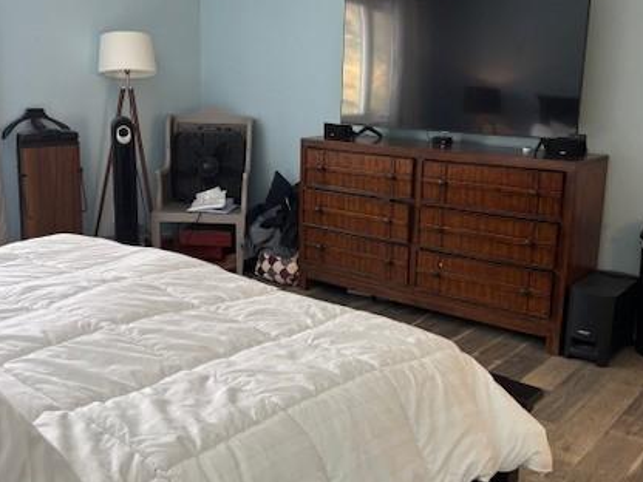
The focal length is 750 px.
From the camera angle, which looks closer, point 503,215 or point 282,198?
point 503,215

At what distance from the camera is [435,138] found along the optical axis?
13.3 feet

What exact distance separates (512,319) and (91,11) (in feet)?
10.4

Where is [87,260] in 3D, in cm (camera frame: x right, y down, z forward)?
(-81, 7, 259)

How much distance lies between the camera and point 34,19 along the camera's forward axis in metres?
4.42

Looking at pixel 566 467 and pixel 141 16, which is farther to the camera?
pixel 141 16

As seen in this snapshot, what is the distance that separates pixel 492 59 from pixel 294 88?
5.22 feet

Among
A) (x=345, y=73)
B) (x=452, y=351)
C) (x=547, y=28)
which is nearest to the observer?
(x=452, y=351)

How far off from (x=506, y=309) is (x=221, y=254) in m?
1.93

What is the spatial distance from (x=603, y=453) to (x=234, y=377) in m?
1.67

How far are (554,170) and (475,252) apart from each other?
0.60m

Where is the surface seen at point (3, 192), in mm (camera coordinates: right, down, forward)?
(-1876, -288, 4397)

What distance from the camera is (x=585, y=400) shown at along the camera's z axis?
10.3 feet

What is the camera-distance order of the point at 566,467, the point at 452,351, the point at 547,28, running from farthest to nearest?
the point at 547,28 → the point at 566,467 → the point at 452,351

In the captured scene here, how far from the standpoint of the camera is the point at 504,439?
6.22 ft

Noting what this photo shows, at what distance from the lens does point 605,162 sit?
374cm

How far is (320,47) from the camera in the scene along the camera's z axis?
190 inches

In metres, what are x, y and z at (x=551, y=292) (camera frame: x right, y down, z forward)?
(1.11, 0.25, 3.62)

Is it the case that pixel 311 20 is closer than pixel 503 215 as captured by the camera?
No

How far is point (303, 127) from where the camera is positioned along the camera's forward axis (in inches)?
198

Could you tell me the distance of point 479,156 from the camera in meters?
3.70

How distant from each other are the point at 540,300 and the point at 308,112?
2.10 metres

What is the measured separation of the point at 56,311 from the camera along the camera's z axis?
2.03 metres
